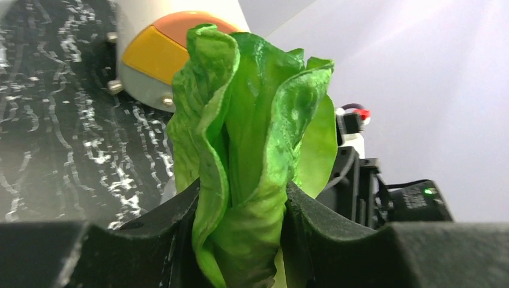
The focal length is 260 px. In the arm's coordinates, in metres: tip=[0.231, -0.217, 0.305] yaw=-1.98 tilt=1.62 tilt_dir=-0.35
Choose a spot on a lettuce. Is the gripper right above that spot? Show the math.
Lettuce: at (251, 131)
Where the gripper would land: (37, 279)
Error right in the picture ≈ -0.044 m, after correcting for the viewing angle (in raw pixels, the point is right of the landing spot)
Error up in the picture ≈ -0.024 m, after correcting for the viewing angle (in raw pixels, the point is above the landing spot)
Picture right, in the arm's axes = (cos(yaw), sin(yaw)) = (cos(-1.98), sin(-1.98)) = (-0.398, -0.917)
Picture up, in the arm's axes = (-sin(yaw), cos(yaw)) = (0.917, -0.398)
Move = error right × picture right + error up × picture up = -0.044 × (-0.398, -0.917) + (-0.024) × (0.917, -0.398) = (-0.004, 0.050) m
Goal = tip + move = (0.231, -0.217) + (-0.004, 0.050) = (0.227, -0.167) m
Distance to move = √((-0.004)² + 0.050²) = 0.050 m
Lined up (within 0.02 m)? 0.050 ≥ 0.02, so no
